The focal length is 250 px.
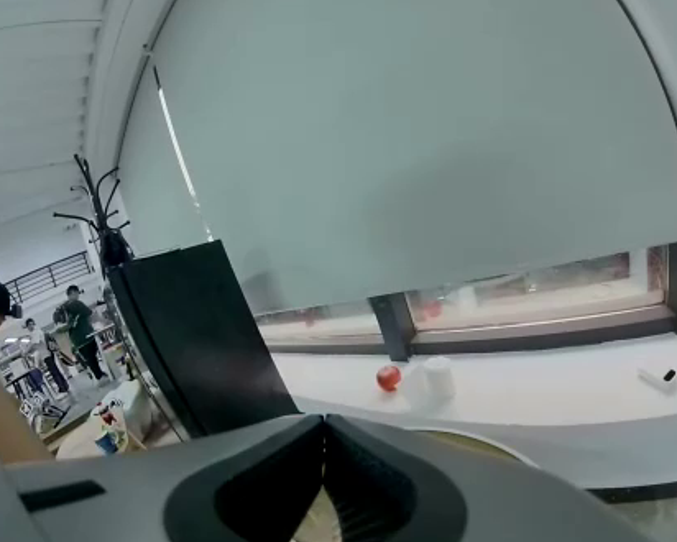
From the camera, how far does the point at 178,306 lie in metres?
0.666

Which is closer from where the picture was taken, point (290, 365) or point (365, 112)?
point (365, 112)

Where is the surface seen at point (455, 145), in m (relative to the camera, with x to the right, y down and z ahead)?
(0.271, -0.296, 0.528)

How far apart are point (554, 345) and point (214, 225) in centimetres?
147.1

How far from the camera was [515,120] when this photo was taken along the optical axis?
43.9 centimetres

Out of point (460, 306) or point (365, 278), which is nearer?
point (365, 278)

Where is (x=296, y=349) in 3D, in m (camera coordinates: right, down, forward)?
(-0.233, 0.431, 1.322)

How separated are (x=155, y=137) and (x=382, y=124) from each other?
155.7 cm

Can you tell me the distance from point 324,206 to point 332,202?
0.034 m

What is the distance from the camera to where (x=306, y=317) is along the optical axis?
157.1 cm

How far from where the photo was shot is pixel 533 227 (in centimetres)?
48.3

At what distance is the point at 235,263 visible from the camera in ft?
3.865

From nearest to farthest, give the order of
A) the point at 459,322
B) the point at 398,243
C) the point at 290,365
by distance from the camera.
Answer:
the point at 398,243, the point at 459,322, the point at 290,365

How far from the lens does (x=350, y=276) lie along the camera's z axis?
814 millimetres

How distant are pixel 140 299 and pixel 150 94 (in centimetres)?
156.1

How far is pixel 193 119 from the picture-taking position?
3.398 feet

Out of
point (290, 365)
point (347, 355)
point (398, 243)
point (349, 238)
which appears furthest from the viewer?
point (290, 365)

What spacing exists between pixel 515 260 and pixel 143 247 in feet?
9.227

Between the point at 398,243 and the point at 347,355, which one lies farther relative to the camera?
the point at 347,355

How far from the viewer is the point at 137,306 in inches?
22.52

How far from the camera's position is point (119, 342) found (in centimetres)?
294.0

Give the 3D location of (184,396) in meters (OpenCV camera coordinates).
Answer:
(-0.457, 0.364, 0.607)

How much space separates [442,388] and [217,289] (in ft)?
2.484
